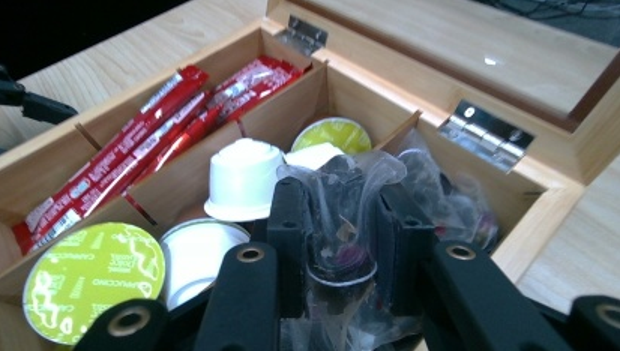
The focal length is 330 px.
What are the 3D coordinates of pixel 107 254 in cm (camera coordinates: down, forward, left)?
(3.5, 14.5, 9.1)

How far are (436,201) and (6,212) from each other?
24.1 cm

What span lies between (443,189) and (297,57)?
129 millimetres

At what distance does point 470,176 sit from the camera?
0.17m

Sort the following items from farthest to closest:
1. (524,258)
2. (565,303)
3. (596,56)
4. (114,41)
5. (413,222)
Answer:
1. (114,41)
2. (596,56)
3. (565,303)
4. (524,258)
5. (413,222)

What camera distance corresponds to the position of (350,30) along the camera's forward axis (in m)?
0.20

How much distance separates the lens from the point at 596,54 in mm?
300

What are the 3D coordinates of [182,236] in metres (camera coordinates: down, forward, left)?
(0.030, 0.158, 0.062)

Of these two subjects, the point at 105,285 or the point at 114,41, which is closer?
the point at 105,285

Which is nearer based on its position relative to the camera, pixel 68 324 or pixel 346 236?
pixel 346 236

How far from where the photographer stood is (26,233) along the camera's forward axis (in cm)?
19.3

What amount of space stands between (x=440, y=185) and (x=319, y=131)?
0.07 m

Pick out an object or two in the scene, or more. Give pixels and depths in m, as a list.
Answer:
- divider (398, 128): 0.169 m
- box wall (532, 215): 0.134 m

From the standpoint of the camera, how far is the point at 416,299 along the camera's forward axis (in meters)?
0.08

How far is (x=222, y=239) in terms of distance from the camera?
0.16m

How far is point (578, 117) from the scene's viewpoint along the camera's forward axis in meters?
0.14

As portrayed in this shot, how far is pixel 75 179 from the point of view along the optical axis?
0.19 meters

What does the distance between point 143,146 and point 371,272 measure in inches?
6.29
